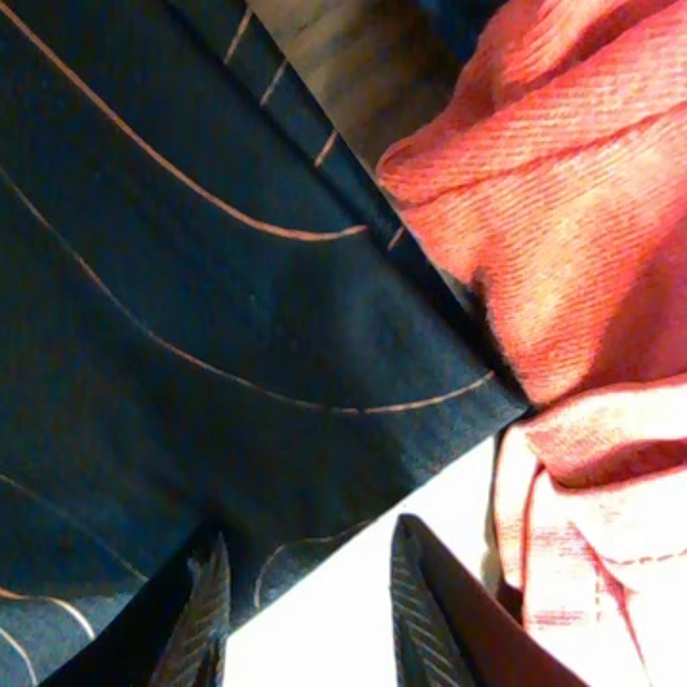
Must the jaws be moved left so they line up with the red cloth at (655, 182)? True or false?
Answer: False
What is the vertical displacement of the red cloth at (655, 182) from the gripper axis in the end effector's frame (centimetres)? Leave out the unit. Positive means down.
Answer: -6.0
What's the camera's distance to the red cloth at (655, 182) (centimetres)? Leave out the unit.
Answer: 5.9
